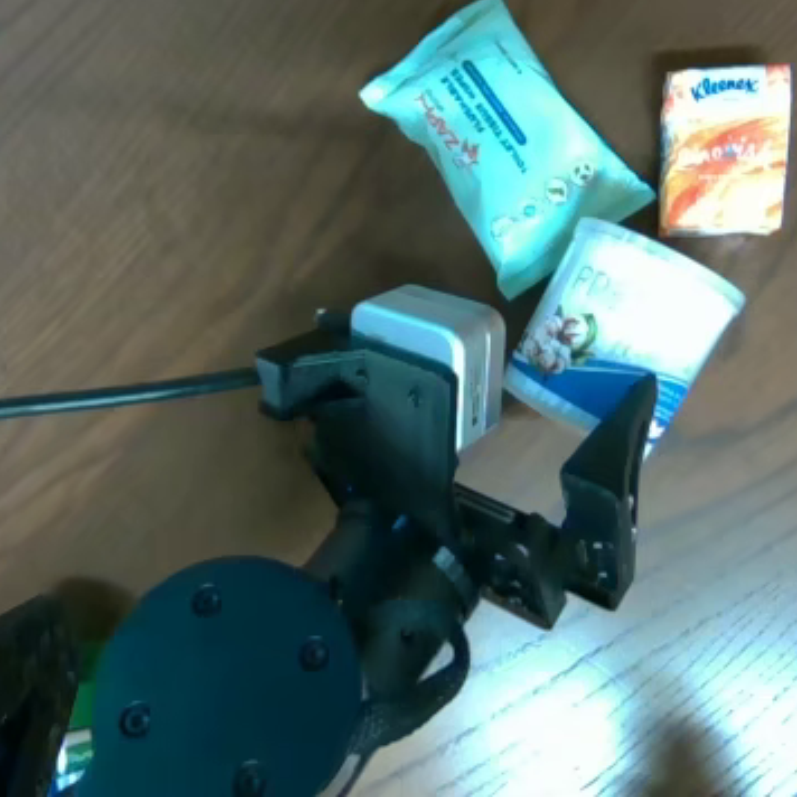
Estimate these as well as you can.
The arm's lateral step to align the jaws with the packet at pixel (728, 104) is 13.2 cm right.
Along the tool axis, the packet at pixel (728, 104) sits beyond the tool tip by 27.6 cm.
